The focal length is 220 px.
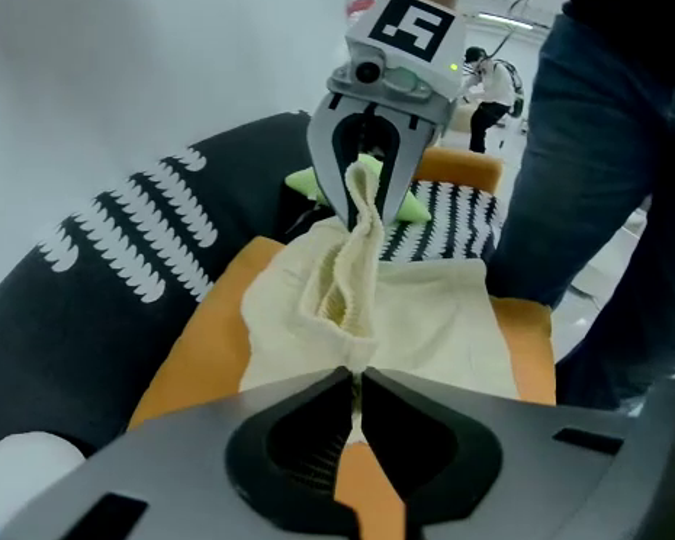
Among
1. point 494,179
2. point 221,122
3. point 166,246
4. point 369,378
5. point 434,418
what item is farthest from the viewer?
point 494,179

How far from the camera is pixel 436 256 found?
466 millimetres

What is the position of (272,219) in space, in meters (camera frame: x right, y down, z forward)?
(-0.160, -0.121, 0.516)

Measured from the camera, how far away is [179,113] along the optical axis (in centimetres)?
32.3

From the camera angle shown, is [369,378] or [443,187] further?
[443,187]

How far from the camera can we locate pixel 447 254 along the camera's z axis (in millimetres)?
469

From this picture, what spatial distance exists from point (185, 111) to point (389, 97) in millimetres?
434

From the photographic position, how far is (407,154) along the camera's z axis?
15.1 cm

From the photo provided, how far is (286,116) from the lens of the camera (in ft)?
1.823

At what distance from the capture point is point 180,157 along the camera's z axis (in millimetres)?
332

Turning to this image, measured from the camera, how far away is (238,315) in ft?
0.953

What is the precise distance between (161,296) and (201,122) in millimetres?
360

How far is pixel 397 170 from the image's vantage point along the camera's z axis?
15.3 centimetres

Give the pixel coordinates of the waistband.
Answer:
(356, 308)

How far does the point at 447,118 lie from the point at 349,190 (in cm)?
10.7

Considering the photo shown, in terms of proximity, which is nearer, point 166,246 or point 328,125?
point 328,125

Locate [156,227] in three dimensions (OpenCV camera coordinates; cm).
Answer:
(-29.5, -6.5, 29.8)

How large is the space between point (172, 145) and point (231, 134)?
0.445ft
